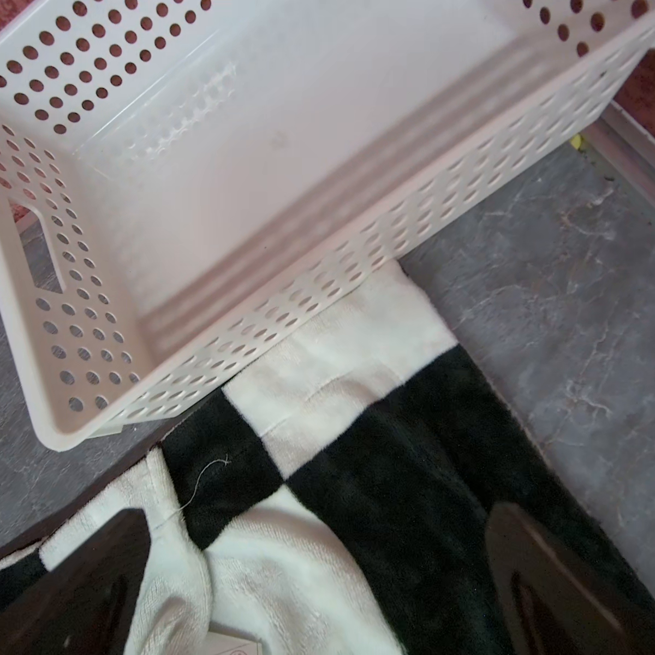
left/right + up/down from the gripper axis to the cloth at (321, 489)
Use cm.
It's 0.3 centimetres right and 8.7 centimetres down in the gripper's frame.
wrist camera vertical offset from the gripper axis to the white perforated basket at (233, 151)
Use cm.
You need 7.3 centimetres up.
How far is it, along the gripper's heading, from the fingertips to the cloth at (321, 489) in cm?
I'd say 8.8 centimetres.
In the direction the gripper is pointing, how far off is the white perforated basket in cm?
23.2 centimetres along the approach axis.
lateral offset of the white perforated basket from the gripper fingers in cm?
Around 6.1 centimetres left.
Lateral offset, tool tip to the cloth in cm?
Estimate: 0.3 centimetres right.
